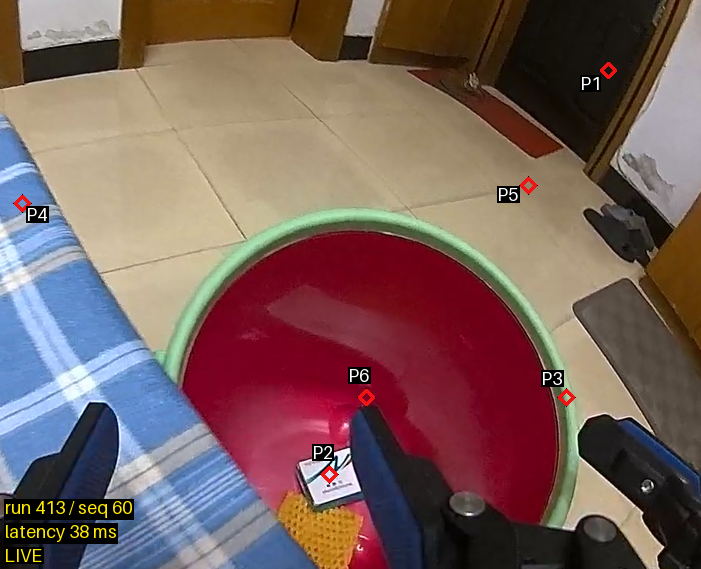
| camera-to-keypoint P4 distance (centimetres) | 21.2 |
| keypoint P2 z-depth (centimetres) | 41.9 |
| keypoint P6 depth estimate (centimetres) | 45.9 |
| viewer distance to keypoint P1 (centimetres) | 194.9 |
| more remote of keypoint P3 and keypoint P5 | keypoint P5 |
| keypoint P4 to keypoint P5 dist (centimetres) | 178.8 |
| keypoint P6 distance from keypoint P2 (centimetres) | 8.3 |
